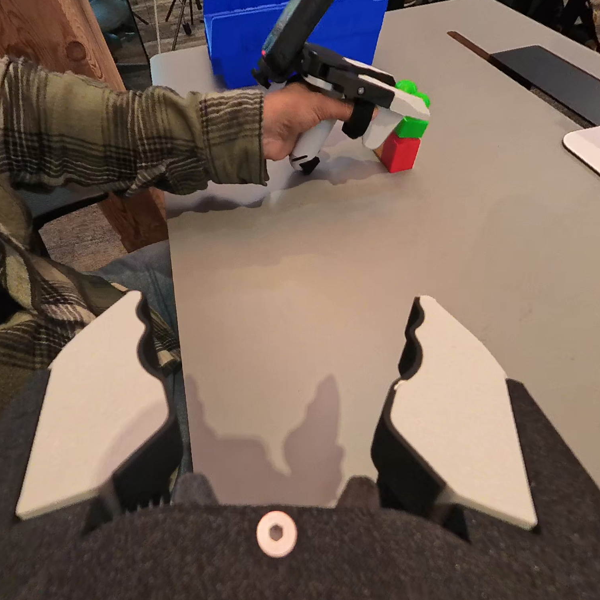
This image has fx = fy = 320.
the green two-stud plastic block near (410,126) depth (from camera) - 39 centimeters
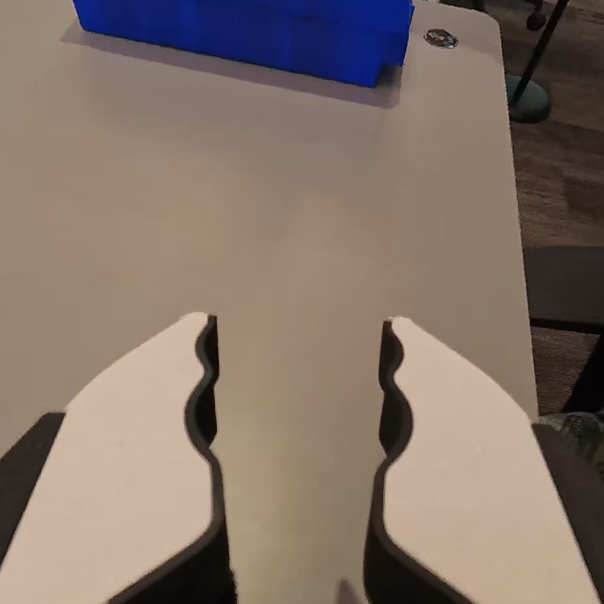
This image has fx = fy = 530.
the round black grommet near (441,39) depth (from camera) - 56 centimeters
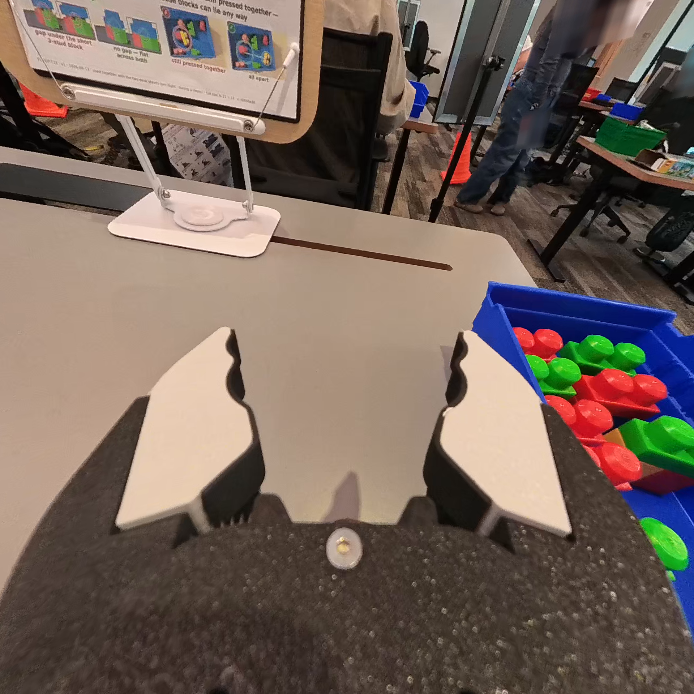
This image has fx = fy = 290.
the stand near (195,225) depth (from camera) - 46 centimeters
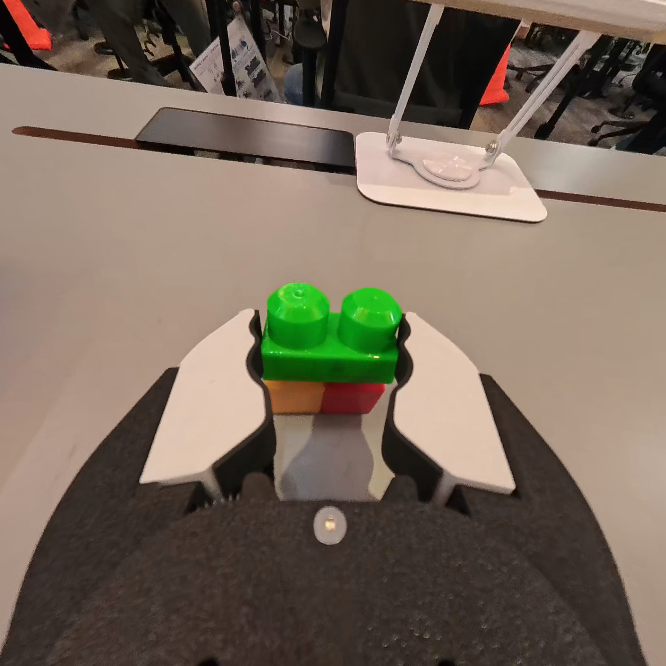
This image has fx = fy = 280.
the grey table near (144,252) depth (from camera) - 23 centimeters
